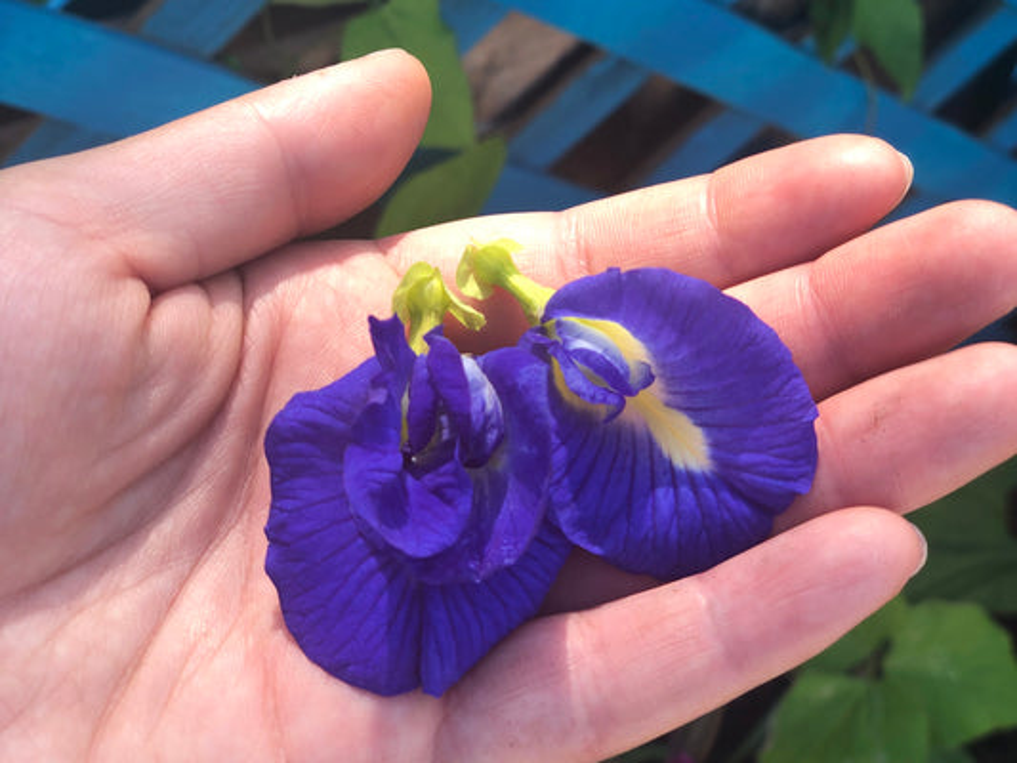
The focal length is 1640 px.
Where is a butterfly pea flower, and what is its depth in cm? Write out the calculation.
Position in the image: (411, 508)
Endpoints: (373, 691), (441, 294)
Span in pixels = sqrt((441 - 373)**2 + (691 - 294)**2) = 403 px
Physical span ~ 5.7 cm
Distance from the camera = focal length * physical span / span in pixels = 1640 * 5.7 / 403 = 23.2 cm
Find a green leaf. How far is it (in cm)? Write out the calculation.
Position in the image: (445, 189)
Endpoints: (376, 231), (504, 155)
Span in pixels = sqrt((504 - 376)**2 + (231 - 155)**2) = 149 px
Physical span ~ 2.4 cm
Distance from the camera = focal length * physical span / span in pixels = 1640 * 2.4 / 149 = 26.4 cm
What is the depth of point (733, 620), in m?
0.219
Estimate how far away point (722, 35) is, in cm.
30.5
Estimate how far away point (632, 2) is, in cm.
29.7
